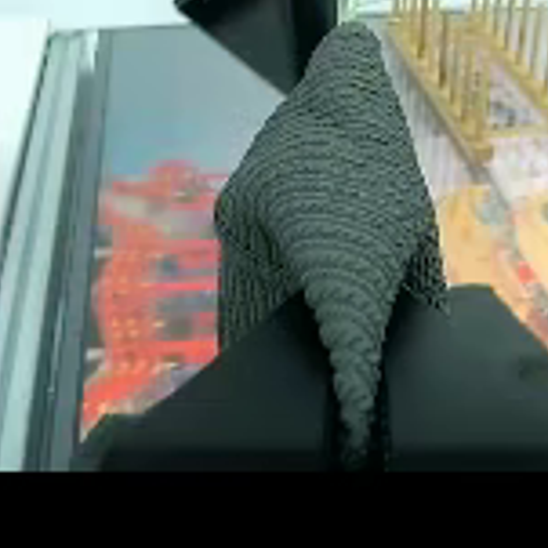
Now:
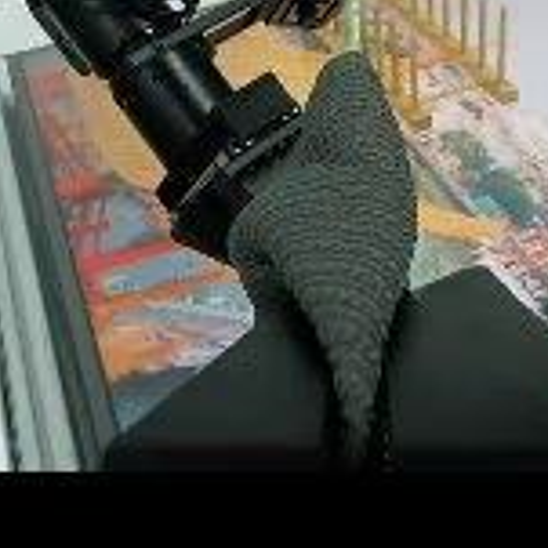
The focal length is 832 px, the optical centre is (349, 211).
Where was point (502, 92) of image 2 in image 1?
out of view
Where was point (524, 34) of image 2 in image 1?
out of view
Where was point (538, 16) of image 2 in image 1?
out of view
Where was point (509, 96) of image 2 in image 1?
out of view
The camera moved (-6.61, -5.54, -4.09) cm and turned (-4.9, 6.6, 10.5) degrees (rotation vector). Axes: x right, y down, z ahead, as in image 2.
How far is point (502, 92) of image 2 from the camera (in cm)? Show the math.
Match in image 1: out of view, so can't triangulate
Estimated depth ≈ 97.4 cm
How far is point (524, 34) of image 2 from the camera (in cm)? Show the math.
Match in image 1: out of view, so can't triangulate
Estimated depth ≈ 110.5 cm
